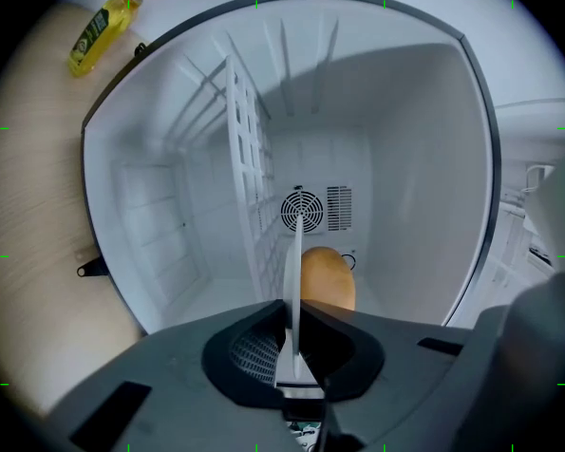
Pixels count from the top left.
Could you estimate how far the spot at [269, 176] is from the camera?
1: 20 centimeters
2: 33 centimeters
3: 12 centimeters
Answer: 1
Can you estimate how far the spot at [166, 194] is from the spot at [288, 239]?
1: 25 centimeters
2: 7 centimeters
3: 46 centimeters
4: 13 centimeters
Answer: 1
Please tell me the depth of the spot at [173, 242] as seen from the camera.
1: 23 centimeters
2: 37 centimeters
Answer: 1
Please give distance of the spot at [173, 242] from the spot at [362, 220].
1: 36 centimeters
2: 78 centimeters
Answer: 1
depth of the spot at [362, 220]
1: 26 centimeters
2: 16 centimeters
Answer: 1
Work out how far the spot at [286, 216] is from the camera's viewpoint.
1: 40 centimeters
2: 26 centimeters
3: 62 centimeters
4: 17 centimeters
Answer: 2
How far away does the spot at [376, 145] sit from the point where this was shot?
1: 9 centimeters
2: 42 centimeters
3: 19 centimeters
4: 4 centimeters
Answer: 3
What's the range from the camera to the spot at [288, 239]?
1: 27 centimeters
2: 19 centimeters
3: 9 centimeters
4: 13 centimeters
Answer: 1
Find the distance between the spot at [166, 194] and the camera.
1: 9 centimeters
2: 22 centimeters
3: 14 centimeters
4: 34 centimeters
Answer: 2
